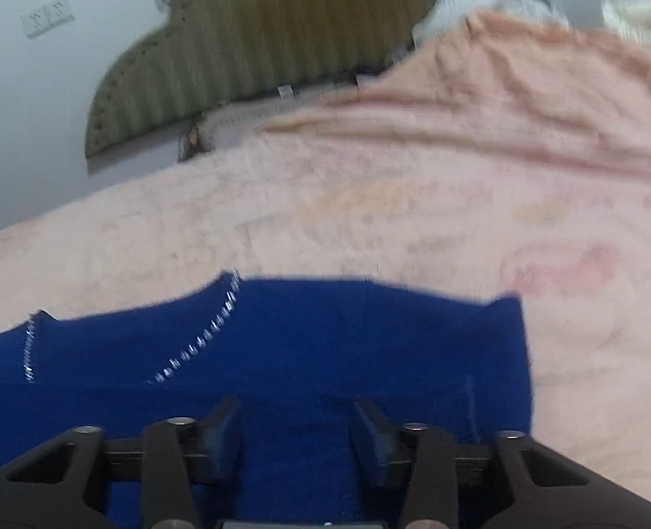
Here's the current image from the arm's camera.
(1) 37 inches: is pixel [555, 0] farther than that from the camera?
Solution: yep
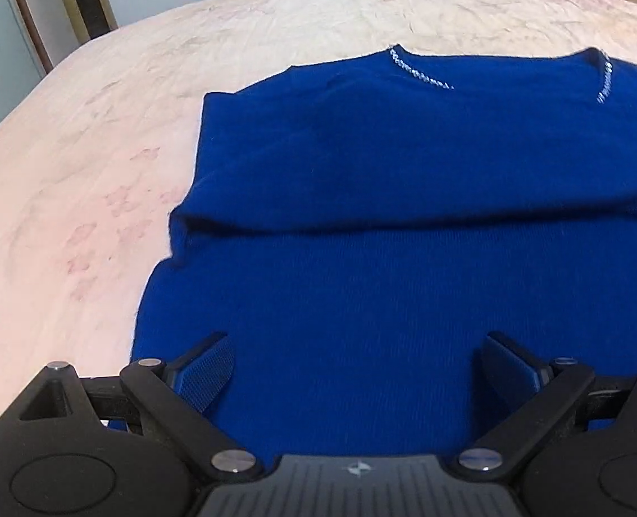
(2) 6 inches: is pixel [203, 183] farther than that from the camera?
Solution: yep
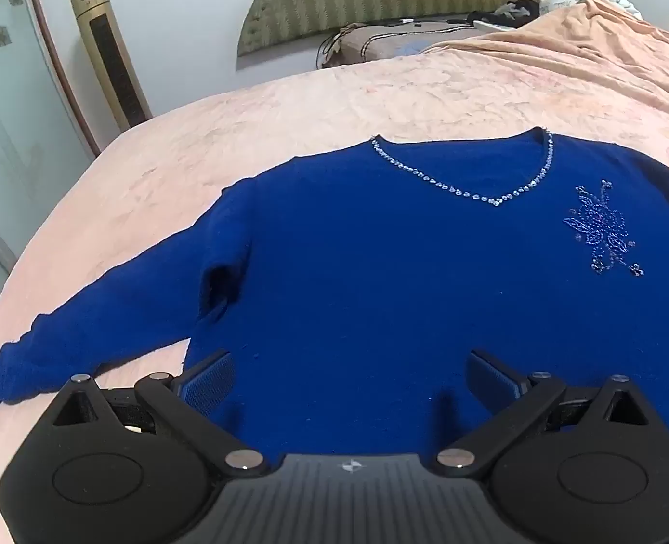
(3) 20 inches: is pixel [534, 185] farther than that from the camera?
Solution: nope
